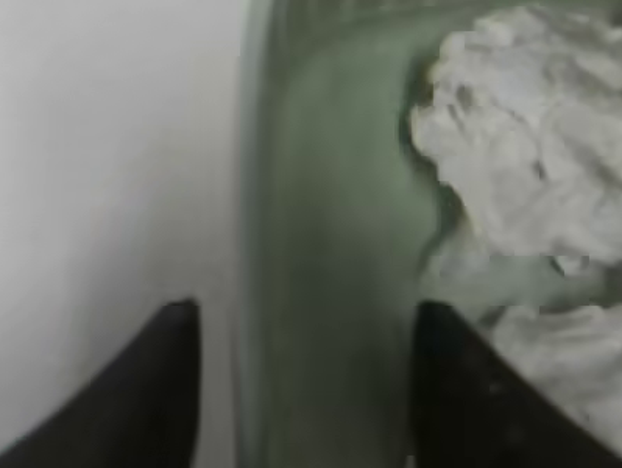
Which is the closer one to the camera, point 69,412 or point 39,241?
point 69,412

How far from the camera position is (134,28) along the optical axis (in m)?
0.157

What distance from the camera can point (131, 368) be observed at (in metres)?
0.096

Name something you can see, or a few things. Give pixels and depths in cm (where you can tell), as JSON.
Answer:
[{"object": "paper", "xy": [586, 166], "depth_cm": 15.3}, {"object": "basket wall", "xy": [321, 166]}]

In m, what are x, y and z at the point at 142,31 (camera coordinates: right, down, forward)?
(-0.035, -0.042, 0.157)

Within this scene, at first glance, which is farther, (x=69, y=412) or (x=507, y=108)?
(x=507, y=108)

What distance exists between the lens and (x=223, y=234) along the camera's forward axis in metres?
0.166

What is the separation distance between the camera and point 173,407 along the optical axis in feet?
0.331

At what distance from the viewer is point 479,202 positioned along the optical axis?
0.516 ft

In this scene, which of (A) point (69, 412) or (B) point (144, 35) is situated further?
(B) point (144, 35)

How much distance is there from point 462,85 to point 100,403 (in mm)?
98

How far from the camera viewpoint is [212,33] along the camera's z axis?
16.0 cm

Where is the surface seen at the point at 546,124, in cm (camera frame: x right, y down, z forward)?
(4.7, -2.2, 15.3)

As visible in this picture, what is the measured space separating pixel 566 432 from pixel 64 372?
0.110 m

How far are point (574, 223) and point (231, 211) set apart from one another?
0.231 ft

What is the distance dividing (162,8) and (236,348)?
0.074m

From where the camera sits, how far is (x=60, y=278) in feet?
0.521

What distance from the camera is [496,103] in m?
0.153
